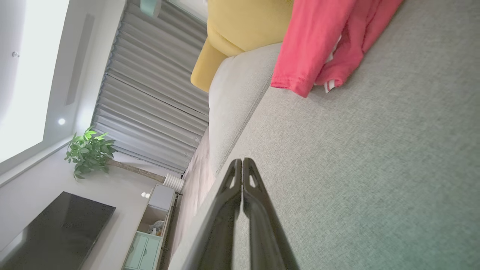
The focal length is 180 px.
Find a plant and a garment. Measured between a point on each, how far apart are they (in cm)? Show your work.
Plant: at (88, 150), depth ≈ 291.4 cm
Garment: at (318, 41), depth ≈ 18.7 cm
Difference across the image ≈ 252.8 cm
Depth difference = 291.4 - 18.7 = 272.7 cm
Straight-line distance = √(difference across the image² + depth difference²) = √(252.8² + 272.7²) = 371.9 cm
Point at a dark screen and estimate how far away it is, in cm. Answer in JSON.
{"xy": [56, 229], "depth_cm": 202.0}
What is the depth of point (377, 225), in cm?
12.3
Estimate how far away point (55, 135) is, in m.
3.08
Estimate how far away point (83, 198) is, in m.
2.50
